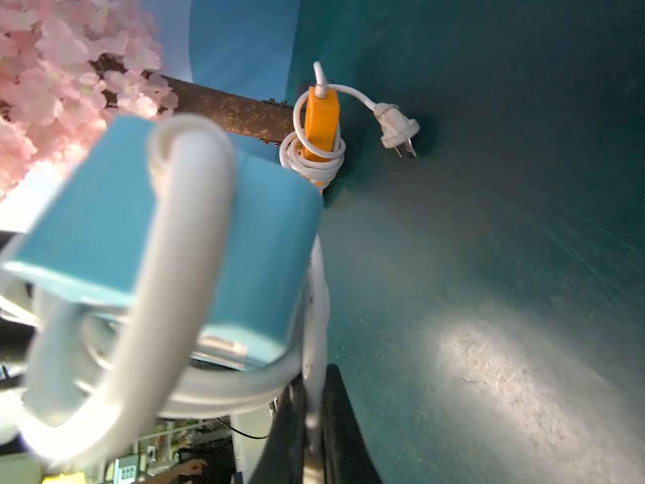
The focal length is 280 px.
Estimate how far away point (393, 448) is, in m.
0.27
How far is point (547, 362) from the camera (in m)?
0.16
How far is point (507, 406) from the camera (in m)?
0.18
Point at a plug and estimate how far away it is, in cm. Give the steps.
Pixel: (399, 128)
Edges: (382, 129), (419, 129)
Size in pixels = 419 - 382 = 37 px
Actual size ≈ 3.2 cm
Depth = focal length × actual size / size in pixels = 280 × 3.2 / 37 = 24.2 cm
